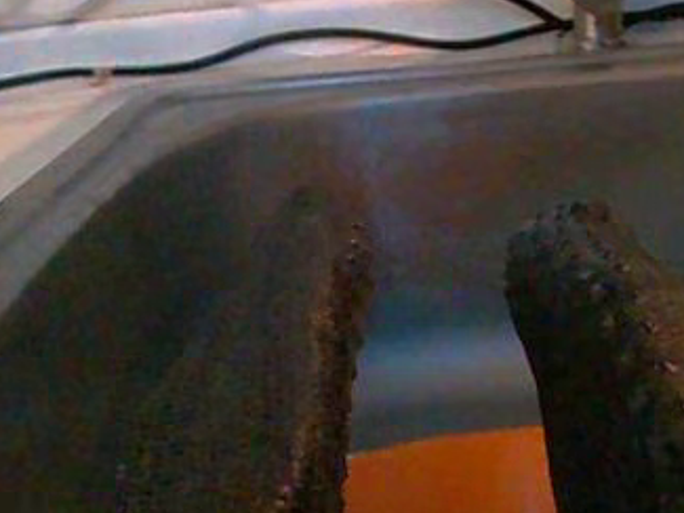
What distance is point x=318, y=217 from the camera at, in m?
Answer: Approximately 0.091 m
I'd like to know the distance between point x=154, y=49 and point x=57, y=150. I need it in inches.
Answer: Approximately 5.6 in
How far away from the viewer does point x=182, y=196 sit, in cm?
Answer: Approximately 40.2 cm
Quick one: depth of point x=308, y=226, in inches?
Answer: Approximately 3.5 in
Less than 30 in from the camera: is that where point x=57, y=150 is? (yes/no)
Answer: Yes
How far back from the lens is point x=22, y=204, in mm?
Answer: Approximately 336 mm
